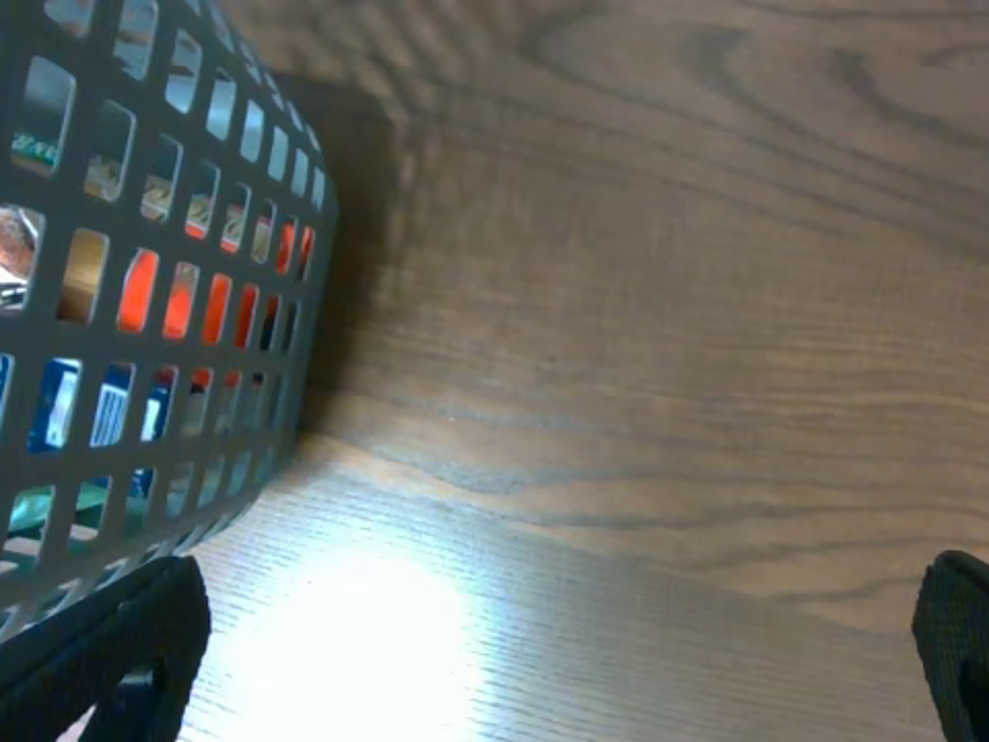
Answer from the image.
> Whether the basket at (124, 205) is to the gripper's right.
No
> Along the direction of approach, how far does the basket lie ahead of the tips, in millimeters?
Approximately 120 millimeters
